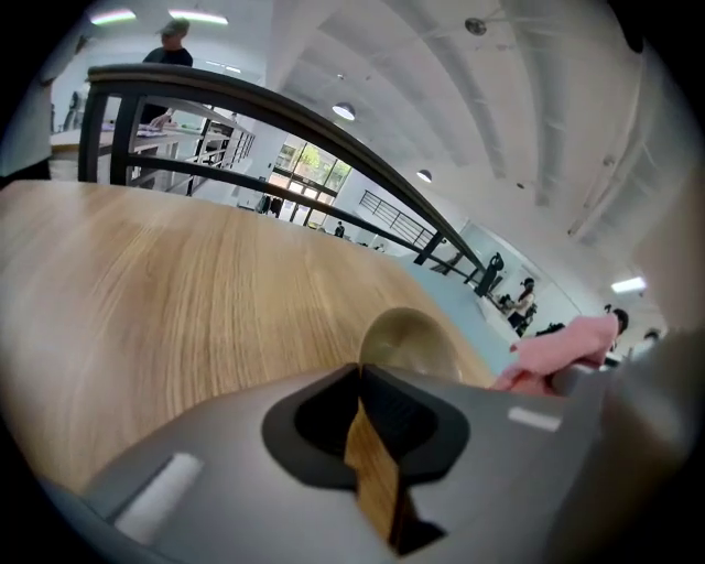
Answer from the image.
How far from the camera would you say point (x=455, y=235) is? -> 1.017 metres
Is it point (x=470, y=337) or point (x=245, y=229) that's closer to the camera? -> Point (x=245, y=229)
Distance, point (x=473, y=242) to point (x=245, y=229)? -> 6.441 metres
